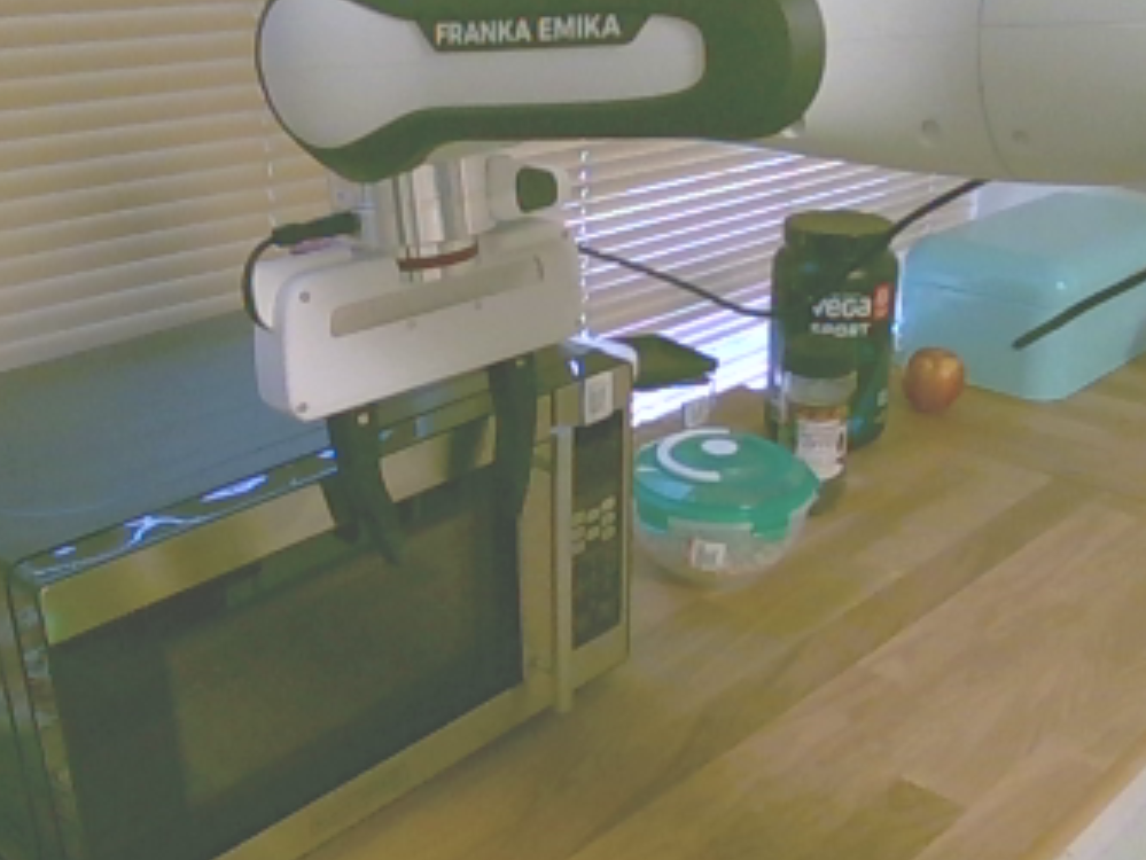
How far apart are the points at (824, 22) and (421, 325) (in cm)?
32.6
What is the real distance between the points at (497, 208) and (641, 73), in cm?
24.4
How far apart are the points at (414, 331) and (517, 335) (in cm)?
7.0
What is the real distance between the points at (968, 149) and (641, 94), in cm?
11.3
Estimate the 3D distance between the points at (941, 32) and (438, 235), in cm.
31.1
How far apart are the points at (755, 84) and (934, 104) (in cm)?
5.9
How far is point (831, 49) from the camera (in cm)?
45.4
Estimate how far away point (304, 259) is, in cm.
69.0
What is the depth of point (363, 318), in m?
0.708
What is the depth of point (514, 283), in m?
0.763
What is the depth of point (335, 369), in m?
0.702
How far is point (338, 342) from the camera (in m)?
0.699
